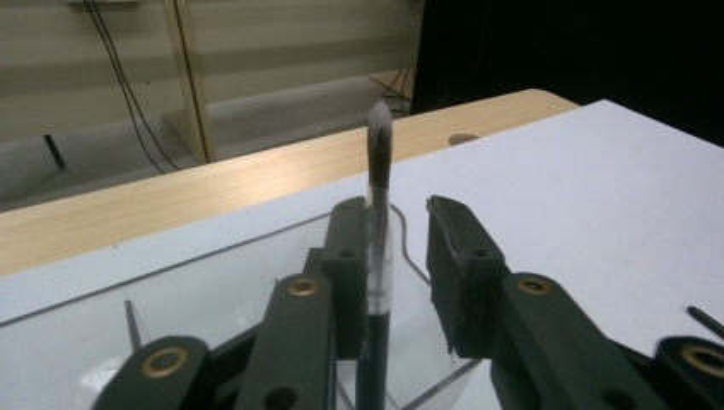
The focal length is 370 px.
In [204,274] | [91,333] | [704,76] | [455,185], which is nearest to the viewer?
[91,333]

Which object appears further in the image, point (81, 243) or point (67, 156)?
point (67, 156)

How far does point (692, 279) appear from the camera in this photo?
0.851ft

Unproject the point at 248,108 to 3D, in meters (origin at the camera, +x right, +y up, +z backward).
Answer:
(-0.554, 0.469, -1.795)

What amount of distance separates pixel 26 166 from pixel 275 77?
0.959 m

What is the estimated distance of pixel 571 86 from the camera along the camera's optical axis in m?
1.046

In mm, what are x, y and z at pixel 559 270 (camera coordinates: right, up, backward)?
(135, -45, -254)

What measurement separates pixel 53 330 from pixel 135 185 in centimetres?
15.6

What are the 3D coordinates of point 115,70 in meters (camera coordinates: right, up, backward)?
(-0.713, 0.387, -1.059)

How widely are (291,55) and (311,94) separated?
588 mm

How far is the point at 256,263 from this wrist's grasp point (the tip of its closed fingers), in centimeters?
14.3

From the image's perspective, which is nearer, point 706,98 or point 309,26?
point 706,98

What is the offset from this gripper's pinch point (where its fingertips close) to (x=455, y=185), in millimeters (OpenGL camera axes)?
(71, 25, -209)

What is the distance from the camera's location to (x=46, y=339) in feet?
0.597

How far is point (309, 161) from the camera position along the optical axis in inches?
14.45

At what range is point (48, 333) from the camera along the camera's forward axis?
18.4cm

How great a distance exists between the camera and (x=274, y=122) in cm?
172.8

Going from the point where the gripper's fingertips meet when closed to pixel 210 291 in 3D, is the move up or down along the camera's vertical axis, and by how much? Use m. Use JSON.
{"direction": "down", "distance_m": 0.042}

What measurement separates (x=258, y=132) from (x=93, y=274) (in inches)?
59.65

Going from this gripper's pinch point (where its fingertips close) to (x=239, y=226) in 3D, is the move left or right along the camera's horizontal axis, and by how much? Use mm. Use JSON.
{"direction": "left", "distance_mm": 94}

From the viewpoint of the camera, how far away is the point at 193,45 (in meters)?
1.183

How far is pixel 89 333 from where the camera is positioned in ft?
0.604

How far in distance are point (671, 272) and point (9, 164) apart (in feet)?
6.104

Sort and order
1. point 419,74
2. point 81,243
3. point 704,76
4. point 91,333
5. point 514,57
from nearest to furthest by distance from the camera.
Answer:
1. point 91,333
2. point 81,243
3. point 704,76
4. point 514,57
5. point 419,74

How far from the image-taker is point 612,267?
26.1cm

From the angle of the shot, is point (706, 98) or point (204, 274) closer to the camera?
point (204, 274)

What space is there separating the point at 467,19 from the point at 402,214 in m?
1.182
